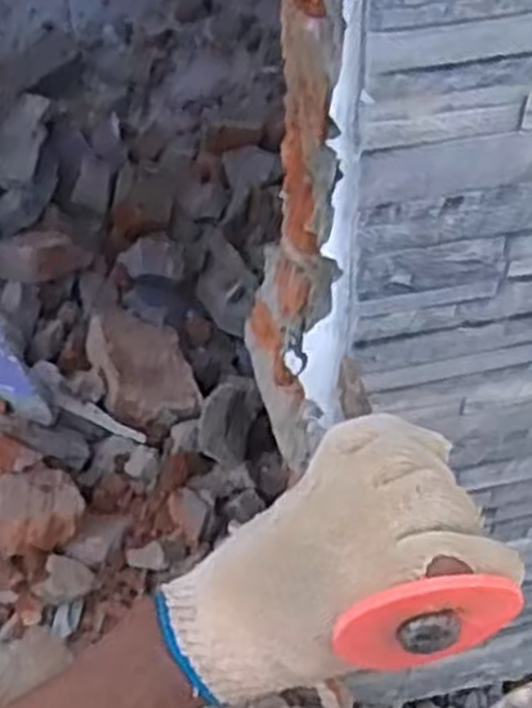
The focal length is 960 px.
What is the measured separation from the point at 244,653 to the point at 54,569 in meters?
0.398

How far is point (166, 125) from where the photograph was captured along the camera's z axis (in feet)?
4.953

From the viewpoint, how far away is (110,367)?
955 millimetres

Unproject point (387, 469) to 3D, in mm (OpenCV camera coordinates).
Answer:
(51, 48, 396)

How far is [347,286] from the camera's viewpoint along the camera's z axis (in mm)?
479

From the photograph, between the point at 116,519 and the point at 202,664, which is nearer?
the point at 202,664

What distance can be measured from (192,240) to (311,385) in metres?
0.772

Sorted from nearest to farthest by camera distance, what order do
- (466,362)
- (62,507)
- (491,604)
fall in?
(491,604)
(466,362)
(62,507)

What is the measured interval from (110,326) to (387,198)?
585 millimetres

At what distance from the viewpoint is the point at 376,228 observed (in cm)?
45.0

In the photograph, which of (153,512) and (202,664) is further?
(153,512)

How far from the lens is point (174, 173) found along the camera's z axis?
4.537ft

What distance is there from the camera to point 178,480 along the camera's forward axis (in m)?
0.895

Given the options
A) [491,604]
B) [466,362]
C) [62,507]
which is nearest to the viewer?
[491,604]

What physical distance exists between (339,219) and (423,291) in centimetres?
6.4

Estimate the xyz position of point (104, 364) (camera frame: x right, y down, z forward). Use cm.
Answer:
(-15.7, 1.2, 95.6)

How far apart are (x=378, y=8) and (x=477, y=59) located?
50mm

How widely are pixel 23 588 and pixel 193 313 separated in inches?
19.52

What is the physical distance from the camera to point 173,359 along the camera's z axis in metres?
0.979

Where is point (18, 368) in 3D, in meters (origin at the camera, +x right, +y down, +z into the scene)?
(-0.220, 0.015, 0.874)

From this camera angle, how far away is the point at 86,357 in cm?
98.5

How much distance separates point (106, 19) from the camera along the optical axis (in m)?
1.676
